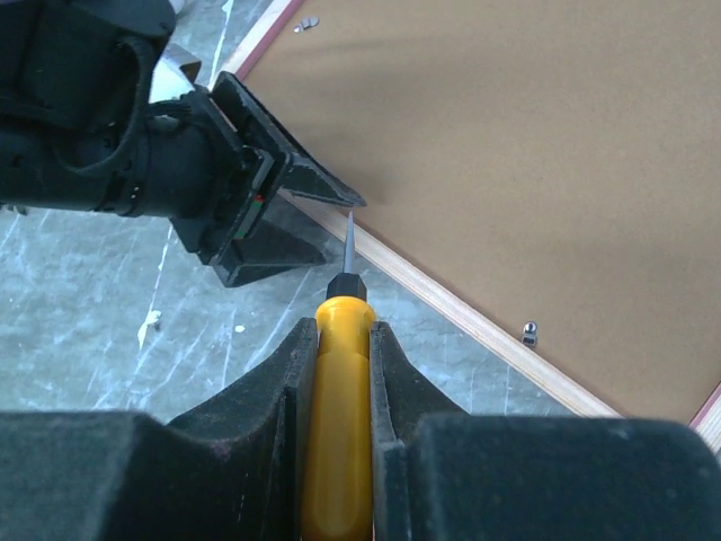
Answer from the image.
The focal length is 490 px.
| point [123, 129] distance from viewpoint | 0.22 metres |
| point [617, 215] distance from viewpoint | 0.32 metres |
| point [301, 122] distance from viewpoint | 0.40 metres |
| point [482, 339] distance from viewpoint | 0.32 metres |
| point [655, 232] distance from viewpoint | 0.31 metres |
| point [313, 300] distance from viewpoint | 0.37 metres |
